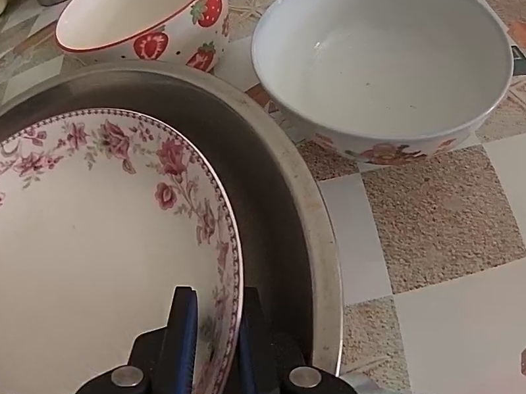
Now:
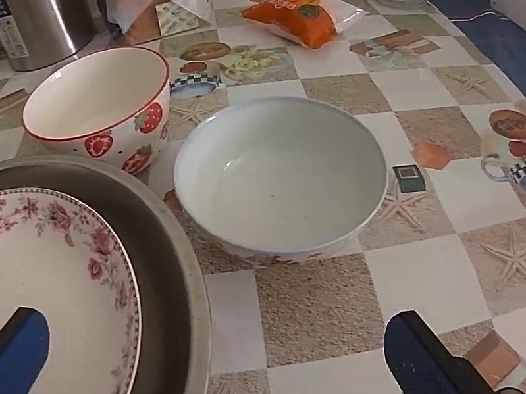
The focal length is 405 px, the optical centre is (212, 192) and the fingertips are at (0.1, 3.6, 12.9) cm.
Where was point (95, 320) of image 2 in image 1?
[173, 261]
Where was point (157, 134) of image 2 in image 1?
[218, 29]
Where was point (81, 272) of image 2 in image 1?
[148, 204]
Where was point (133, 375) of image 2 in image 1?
[237, 324]
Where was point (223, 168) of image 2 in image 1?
[311, 50]
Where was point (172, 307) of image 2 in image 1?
[273, 226]
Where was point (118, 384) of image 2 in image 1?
[213, 342]
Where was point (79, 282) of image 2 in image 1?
[146, 216]
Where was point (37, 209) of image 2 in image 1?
[86, 135]
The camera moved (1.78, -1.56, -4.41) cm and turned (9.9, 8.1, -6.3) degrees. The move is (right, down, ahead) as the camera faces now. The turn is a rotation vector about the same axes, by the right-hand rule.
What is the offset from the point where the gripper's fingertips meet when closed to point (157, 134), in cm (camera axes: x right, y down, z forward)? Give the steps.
In image 1: (218, 29)
Lens distortion: too large to triangulate
Depth ~ 27.7 cm
Right of the camera = (x - centre x) * depth / focal length = (157 - 212) * 27.7 / 405 = -3.8 cm
Down from the camera = (y - centre y) * depth / focal length = (134 - 192) * 27.7 / 405 = -4.0 cm
Offset = (right, down, depth) - fingertips = (-3.8, -4.0, 27.7) - (0.1, 3.6, 12.9) = (-3.9, -7.6, 14.8) cm
Between the fingers? no
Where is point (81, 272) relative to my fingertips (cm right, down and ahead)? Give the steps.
In image 1: (148, 204)
Lens distortion: too large to triangulate
Depth ~ 20.3 cm
Right of the camera ~ -6.9 cm
Down from the camera ~ 4.2 cm
Offset = (right, down, depth) - fingertips = (-6.9, 4.2, 20.3) - (0.1, 3.6, 12.9) = (-7.0, 0.6, 7.4) cm
Between the fingers? no
